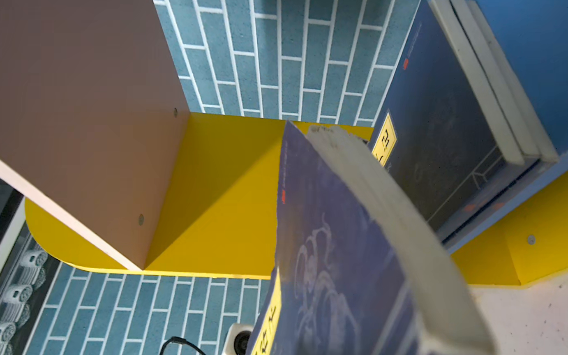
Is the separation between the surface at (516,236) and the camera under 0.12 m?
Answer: No.
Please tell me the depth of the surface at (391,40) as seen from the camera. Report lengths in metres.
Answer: 0.467
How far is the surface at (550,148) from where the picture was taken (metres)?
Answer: 0.118
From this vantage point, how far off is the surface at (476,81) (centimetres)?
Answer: 14.2
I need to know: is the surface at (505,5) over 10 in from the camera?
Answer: No.
